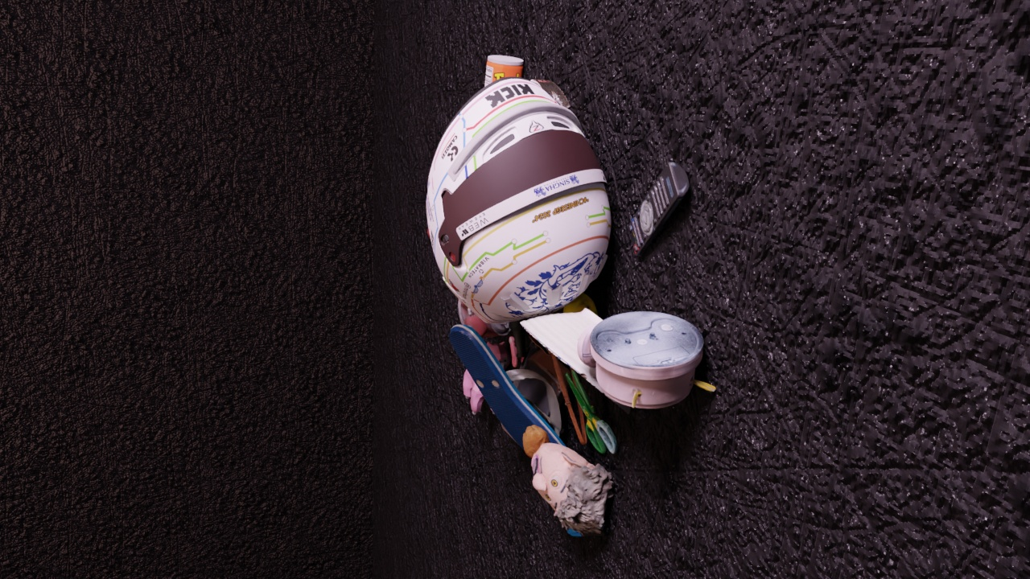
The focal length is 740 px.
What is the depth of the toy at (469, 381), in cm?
143.1
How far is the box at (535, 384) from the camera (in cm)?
120.8
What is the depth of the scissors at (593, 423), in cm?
99.2
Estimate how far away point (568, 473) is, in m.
0.987
